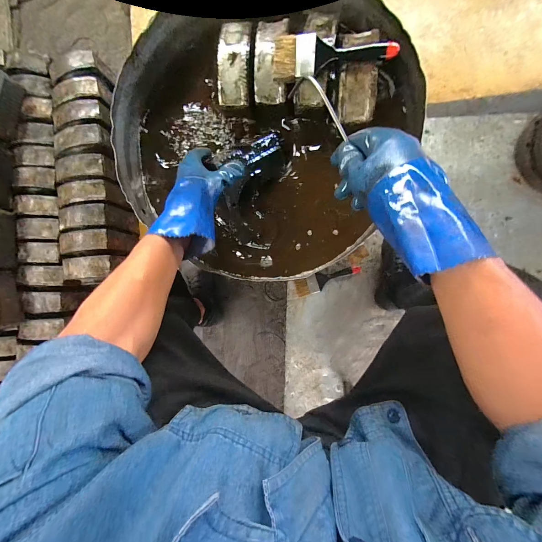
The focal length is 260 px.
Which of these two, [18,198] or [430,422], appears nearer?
[430,422]

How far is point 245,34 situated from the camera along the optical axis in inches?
19.34

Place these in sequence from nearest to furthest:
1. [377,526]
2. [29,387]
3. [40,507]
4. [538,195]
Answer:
1. [40,507]
2. [377,526]
3. [29,387]
4. [538,195]

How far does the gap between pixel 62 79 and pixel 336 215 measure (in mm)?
976

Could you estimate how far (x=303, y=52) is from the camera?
1.459ft

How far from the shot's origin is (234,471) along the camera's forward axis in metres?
0.215

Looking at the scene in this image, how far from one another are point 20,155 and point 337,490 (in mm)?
1184

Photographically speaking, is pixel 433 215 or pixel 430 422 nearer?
pixel 433 215

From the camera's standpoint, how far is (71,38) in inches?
40.45

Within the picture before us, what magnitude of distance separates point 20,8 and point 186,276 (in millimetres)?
1331

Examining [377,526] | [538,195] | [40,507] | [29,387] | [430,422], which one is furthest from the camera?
[538,195]

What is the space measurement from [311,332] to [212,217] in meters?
0.573

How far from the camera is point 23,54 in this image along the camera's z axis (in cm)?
82.0

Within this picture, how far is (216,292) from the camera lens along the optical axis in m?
0.884

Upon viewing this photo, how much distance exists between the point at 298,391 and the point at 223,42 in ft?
3.002

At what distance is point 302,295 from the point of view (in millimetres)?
835

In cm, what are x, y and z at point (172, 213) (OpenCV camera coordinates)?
(-14.3, -8.3, 37.8)

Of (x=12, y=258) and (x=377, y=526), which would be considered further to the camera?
(x=12, y=258)

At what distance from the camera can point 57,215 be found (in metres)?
0.829

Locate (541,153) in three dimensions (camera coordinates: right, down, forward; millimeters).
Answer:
(749, -324, 721)

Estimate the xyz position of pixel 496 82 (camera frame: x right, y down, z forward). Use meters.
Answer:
(0.733, -0.614, 0.849)

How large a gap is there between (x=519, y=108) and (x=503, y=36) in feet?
0.856

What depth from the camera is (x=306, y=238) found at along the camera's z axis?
0.540 meters
